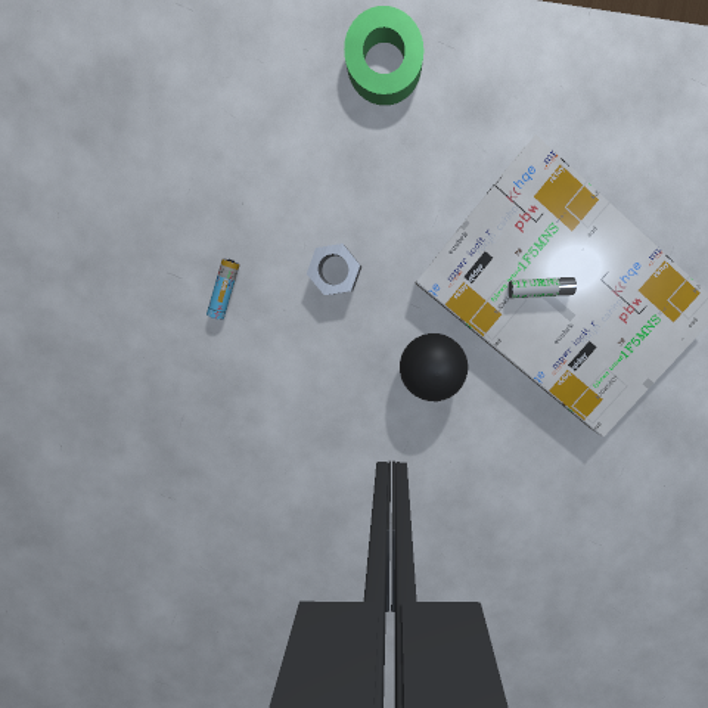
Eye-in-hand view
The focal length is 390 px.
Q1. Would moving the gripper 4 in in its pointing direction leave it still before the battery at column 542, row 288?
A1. Yep.

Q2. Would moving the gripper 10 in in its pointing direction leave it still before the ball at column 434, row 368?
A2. Nope.

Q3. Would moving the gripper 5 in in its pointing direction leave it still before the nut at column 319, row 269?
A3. Yep.

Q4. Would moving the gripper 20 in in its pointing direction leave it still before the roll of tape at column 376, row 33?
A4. Nope.

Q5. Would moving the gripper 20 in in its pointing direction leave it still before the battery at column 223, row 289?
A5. Nope.

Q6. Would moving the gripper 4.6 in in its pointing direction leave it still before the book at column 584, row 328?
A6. Yep.

